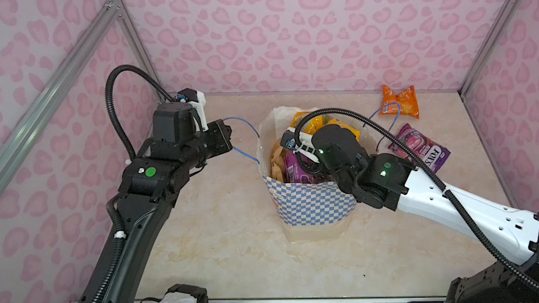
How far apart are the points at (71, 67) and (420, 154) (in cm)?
99.7
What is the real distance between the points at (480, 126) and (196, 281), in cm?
108.7
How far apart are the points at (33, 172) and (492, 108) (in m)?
1.34
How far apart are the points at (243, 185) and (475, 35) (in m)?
0.93
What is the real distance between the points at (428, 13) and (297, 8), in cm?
42.5
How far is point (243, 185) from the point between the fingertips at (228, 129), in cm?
30.8
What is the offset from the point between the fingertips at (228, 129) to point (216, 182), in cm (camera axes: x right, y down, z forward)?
-9.3, 17.3, 25.5
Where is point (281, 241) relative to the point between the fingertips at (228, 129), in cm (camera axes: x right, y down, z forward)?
11.4, 31.4, 14.2
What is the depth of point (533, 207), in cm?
94.4
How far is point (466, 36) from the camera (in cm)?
108.6
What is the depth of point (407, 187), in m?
0.49
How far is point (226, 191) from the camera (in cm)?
96.6
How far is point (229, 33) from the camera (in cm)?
106.1
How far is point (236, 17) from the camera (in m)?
1.02
